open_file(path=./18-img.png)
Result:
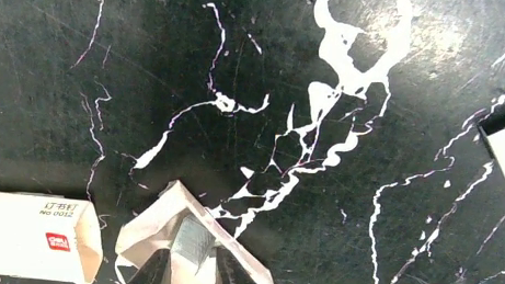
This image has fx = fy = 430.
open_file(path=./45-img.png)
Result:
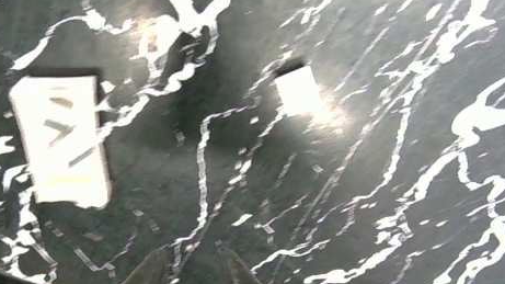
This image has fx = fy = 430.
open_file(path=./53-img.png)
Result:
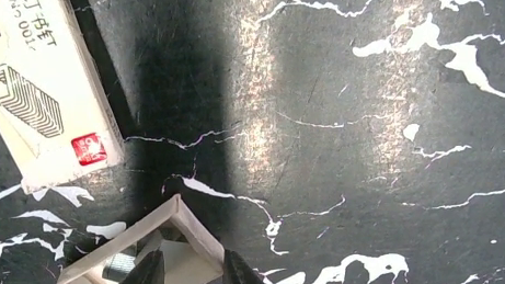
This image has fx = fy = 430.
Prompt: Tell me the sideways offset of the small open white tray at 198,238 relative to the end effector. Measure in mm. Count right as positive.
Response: +2

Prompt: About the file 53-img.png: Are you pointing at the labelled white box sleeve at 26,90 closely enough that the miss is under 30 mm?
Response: no

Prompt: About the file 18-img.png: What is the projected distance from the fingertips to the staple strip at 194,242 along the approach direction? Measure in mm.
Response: 6

